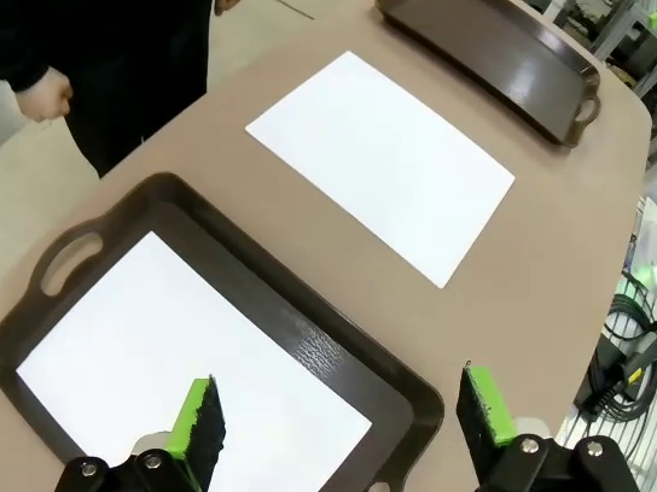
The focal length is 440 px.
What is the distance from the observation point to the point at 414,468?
0.401 meters

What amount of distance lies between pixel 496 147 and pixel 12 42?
0.699 meters

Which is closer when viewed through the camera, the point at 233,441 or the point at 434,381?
the point at 233,441

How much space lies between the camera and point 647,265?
0.737m

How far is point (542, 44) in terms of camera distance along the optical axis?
70.8 centimetres

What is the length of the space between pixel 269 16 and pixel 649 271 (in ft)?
5.626

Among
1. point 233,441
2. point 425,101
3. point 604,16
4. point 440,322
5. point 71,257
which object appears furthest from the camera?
point 604,16

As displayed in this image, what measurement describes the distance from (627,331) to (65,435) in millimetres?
898

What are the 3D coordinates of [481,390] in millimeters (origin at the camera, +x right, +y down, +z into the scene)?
(47, 44, 123)

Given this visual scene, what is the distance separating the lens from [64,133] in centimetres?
138.5

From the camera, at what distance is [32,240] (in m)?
1.227

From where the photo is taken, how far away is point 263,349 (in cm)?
41.3

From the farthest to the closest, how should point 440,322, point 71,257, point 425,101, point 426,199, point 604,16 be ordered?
point 604,16 → point 425,101 → point 426,199 → point 440,322 → point 71,257

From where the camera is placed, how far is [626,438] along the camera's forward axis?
1.976ft

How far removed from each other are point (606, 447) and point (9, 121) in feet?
6.303

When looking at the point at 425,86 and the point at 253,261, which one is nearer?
the point at 253,261

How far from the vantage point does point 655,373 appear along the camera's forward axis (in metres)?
0.660

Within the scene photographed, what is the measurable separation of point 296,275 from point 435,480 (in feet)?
0.850

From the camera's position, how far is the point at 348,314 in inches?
17.68

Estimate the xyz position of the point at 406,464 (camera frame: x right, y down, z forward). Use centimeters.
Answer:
(7.7, 21.2, 38.2)

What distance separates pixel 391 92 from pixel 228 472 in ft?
1.672

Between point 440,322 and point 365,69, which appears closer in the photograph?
point 440,322

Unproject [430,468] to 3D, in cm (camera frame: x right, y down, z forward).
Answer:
(10.7, 23.0, 40.4)
